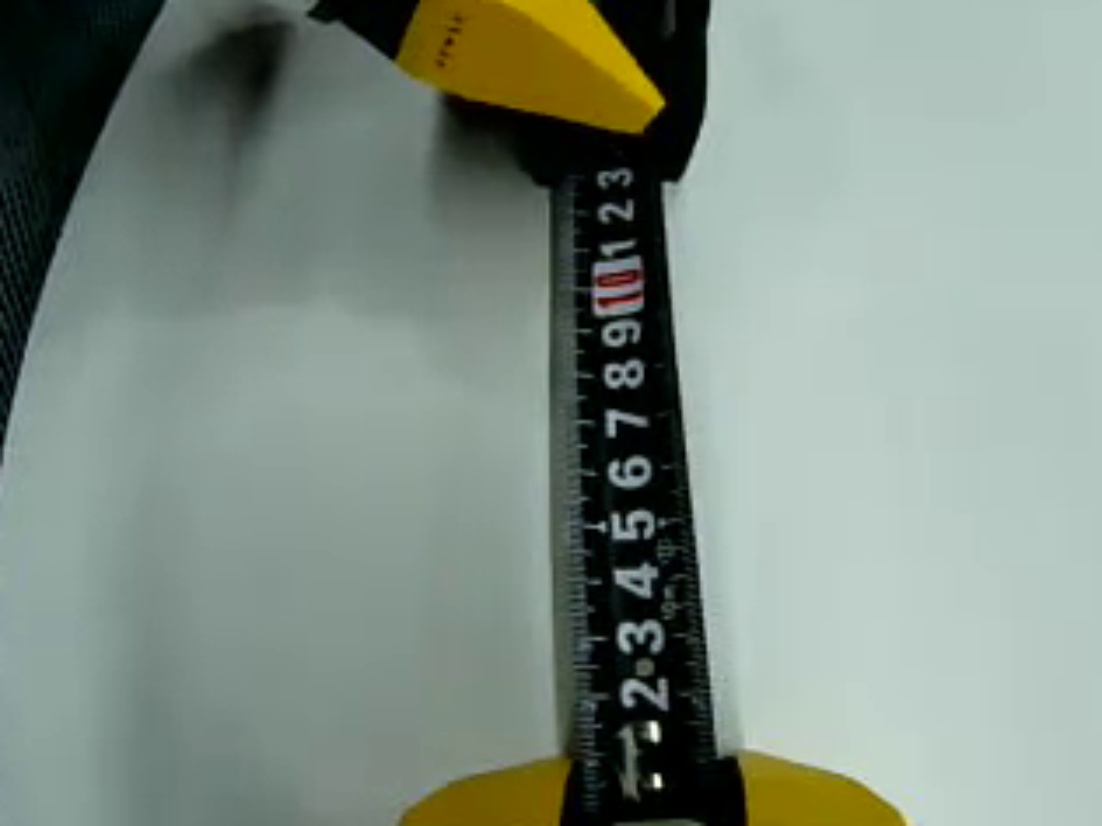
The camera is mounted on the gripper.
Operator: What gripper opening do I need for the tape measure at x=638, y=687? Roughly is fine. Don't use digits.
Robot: Two centimetres.
